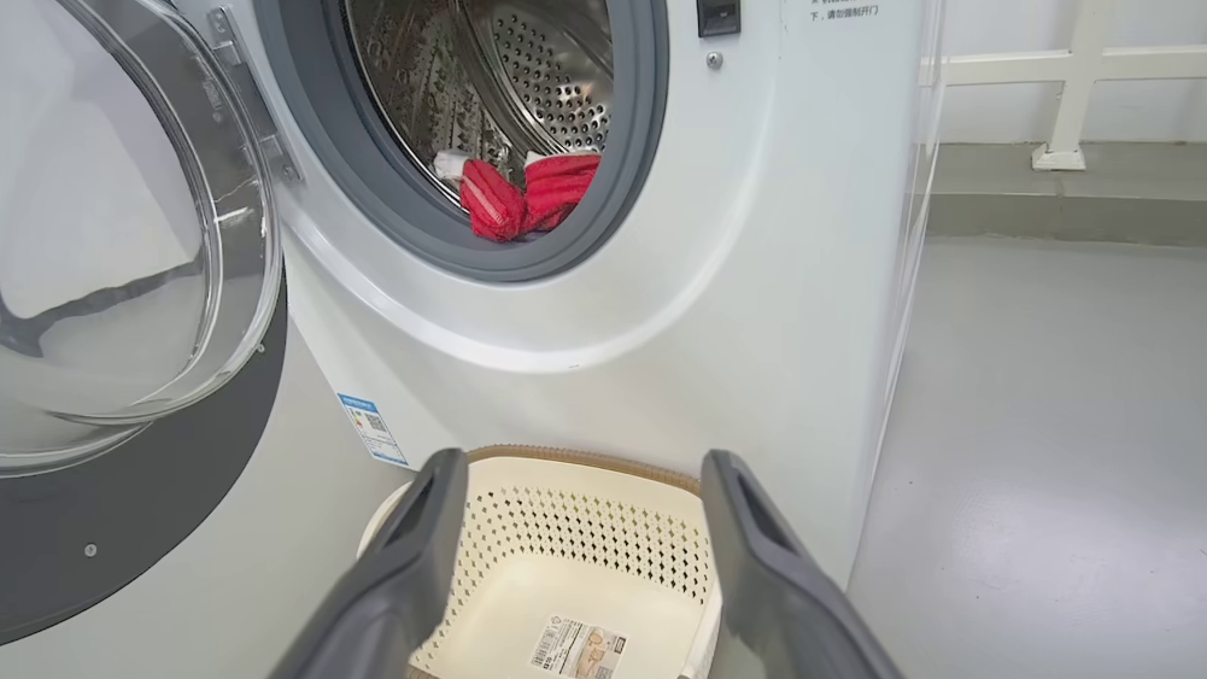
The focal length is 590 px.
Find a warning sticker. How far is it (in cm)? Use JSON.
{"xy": [579, 650], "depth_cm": 50.7}
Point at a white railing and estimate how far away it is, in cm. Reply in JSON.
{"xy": [1088, 65], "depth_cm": 78.8}
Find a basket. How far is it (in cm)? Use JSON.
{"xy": [584, 542], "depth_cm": 57.0}
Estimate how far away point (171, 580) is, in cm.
70.3
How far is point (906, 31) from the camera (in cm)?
24.2
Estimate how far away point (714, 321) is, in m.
0.379
